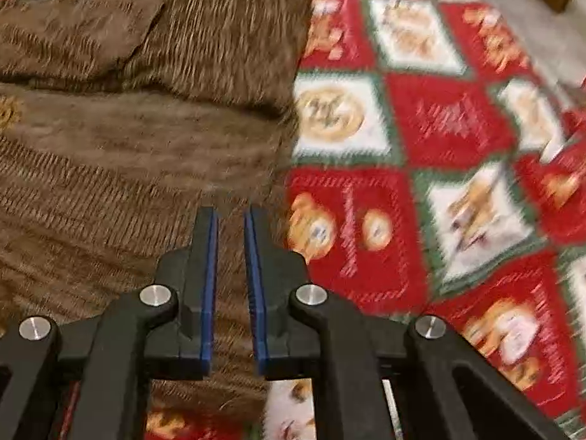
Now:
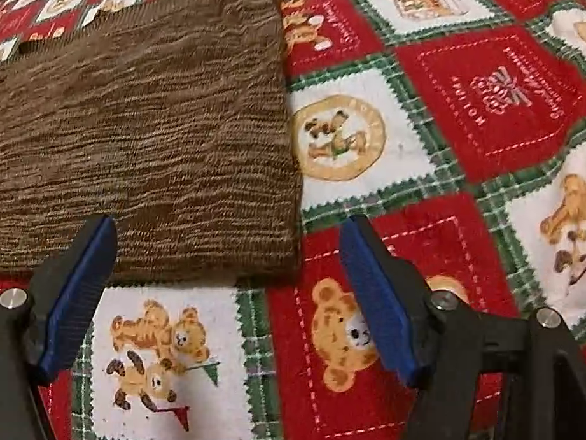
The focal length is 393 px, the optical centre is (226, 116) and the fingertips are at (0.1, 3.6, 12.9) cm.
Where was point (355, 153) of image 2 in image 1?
[339, 127]
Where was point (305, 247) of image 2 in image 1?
[292, 175]
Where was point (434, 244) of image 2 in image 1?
[376, 194]
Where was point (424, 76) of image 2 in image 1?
[399, 95]
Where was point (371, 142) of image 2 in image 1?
[352, 124]
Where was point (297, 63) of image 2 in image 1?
[313, 61]
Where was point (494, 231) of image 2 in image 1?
[416, 201]
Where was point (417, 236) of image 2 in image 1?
[366, 187]
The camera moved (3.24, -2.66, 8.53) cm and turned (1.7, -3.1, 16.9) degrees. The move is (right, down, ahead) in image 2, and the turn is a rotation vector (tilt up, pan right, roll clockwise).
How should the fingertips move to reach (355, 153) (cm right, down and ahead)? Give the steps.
Match in image 1: (339, 127)
Lens distortion: small
Corrected for the turn = (339, 127) rotated by (-1.7, 3.1, -16.9) degrees = (362, 102)
Shift in y = 102 - 153 = -51 px
Pixels from centre = 102 - 116 = -14 px
Depth = (focal length · move down - pixels from centre · move ahead) / shift = (393 · (-2.66) - (-14) · 8.53) / (-51) = (-1045.38 - (-119.42)) / (-51) = -925.96 / (-51) = 18.2 cm
Right of the camera ≈ 6.3 cm
Down from the camera ≈ 1.8 cm
From the fingertips = (right, down, depth) - fingertips = (6.3, 1.8, 18.2) - (0.1, 3.6, 12.9) = (6.2, -1.8, 5.3) cm
Between the fingers? no
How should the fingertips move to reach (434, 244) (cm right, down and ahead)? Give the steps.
Match in image 1: (376, 194)
Lens distortion: too large to triangulate
Estimated depth ≈ 13.6 cm
Right of the camera ≈ 8.3 cm
Down from the camera ≈ 5.1 cm
From the fingertips = (right, down, depth) - fingertips = (8.3, 5.1, 13.6) - (0.1, 3.6, 12.9) = (8.2, 1.5, 0.7) cm
Between the fingers? no
